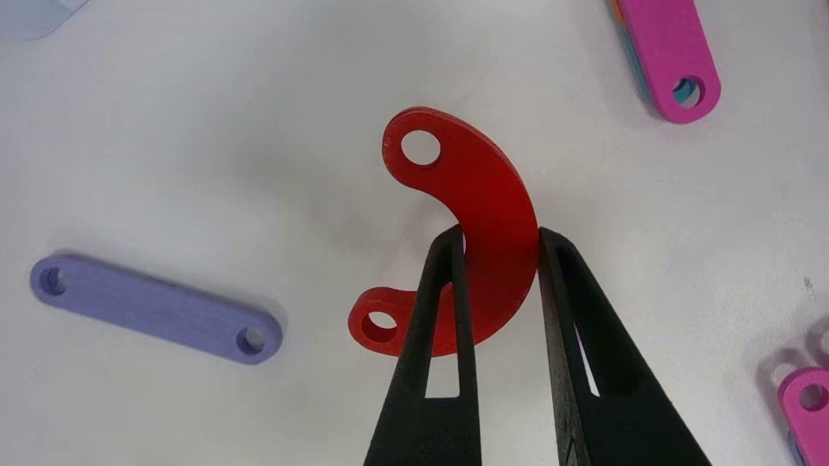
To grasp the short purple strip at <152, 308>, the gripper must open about 0.020 m.
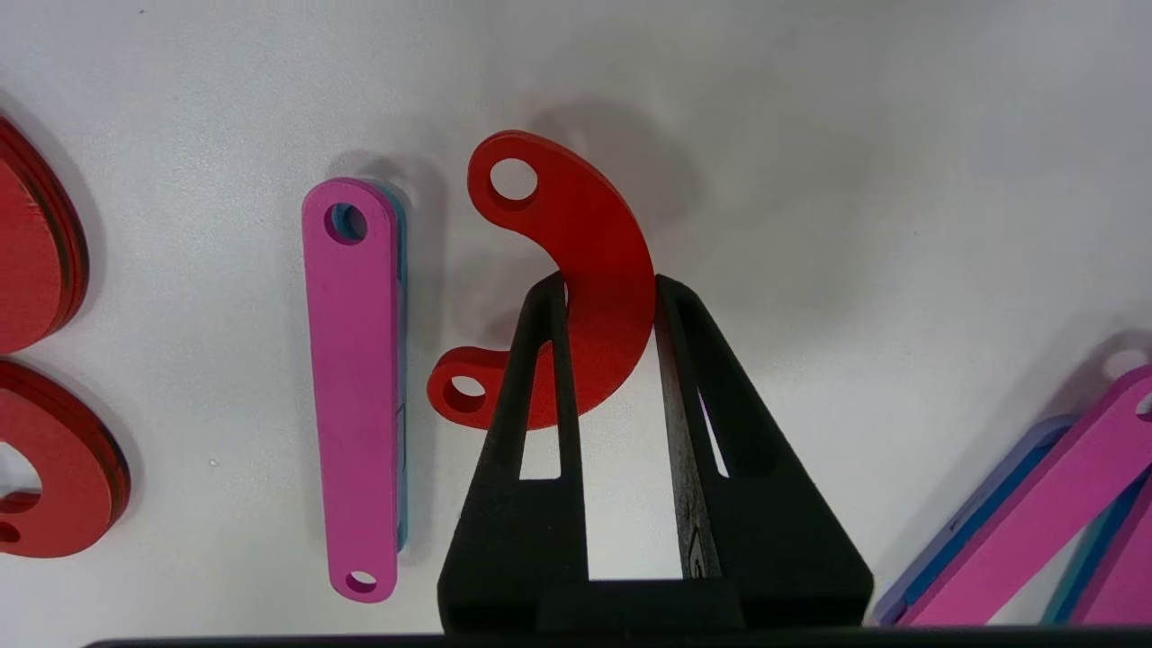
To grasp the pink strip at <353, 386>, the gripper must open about 0.021 m.
